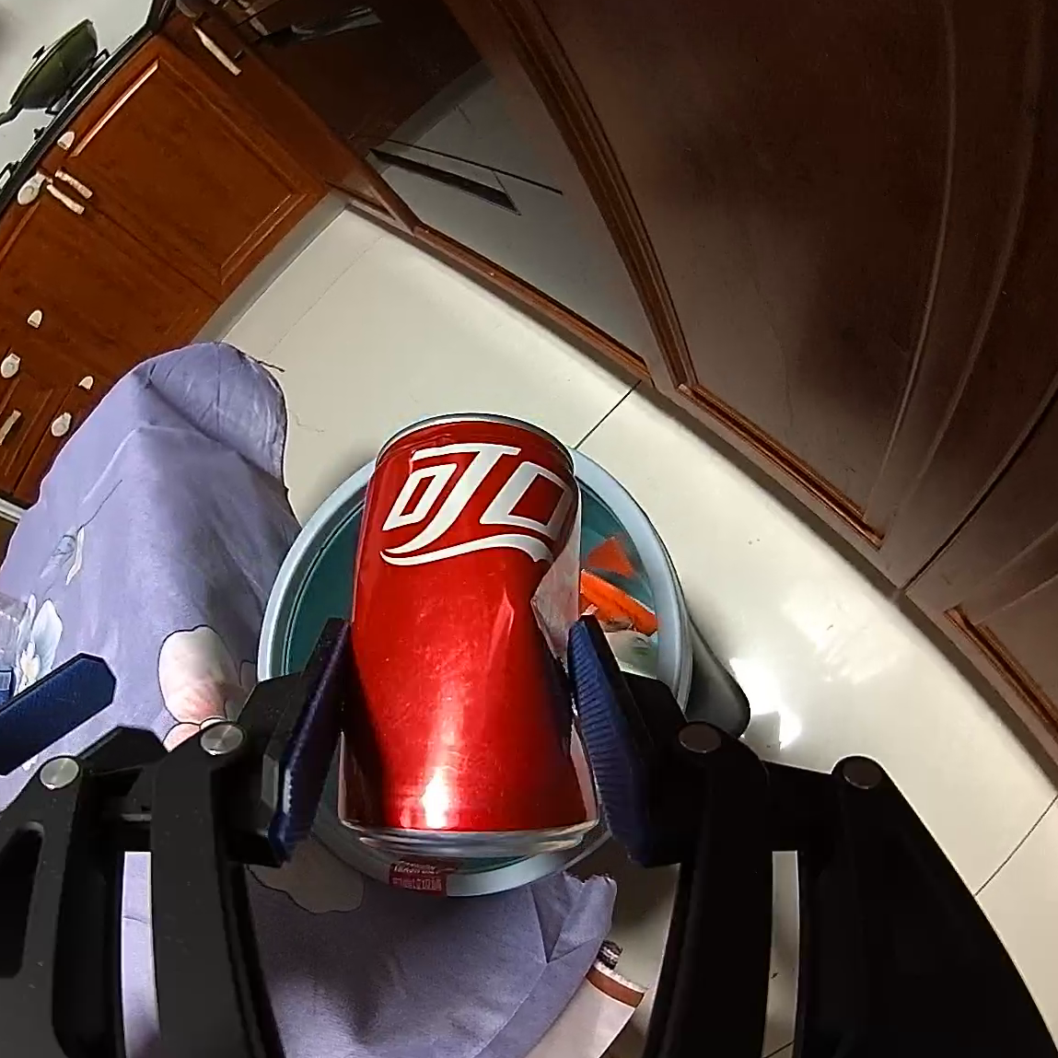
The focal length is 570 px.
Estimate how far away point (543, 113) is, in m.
0.30
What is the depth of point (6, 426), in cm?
115.9
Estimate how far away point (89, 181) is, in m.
0.95
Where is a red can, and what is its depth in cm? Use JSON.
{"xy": [458, 743], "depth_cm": 9.4}
